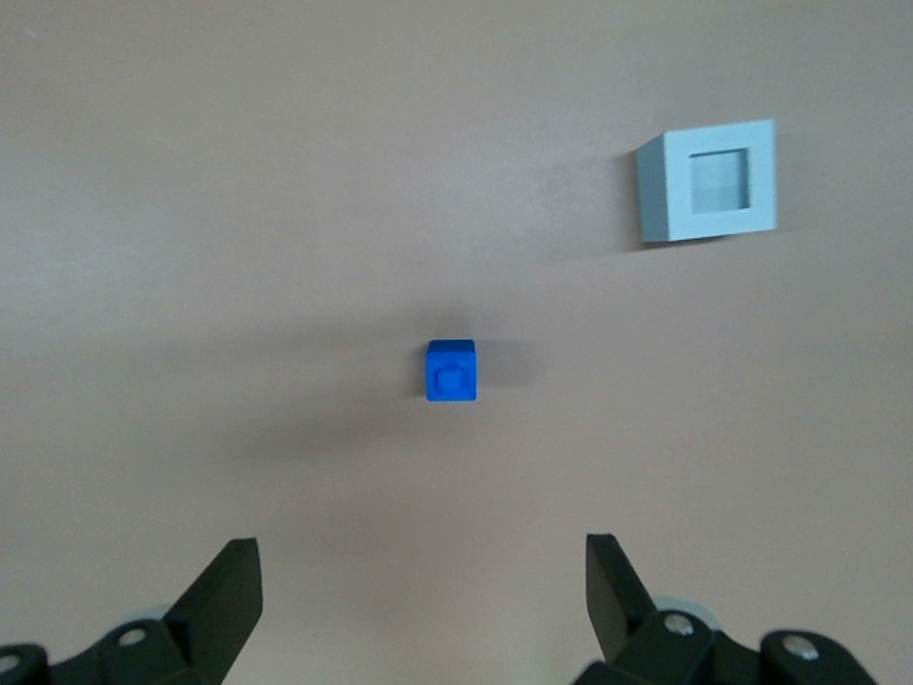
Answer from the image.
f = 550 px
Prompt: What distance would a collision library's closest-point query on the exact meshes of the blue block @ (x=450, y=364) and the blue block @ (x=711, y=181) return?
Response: 19.0 cm

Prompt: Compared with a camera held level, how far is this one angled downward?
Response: 81°

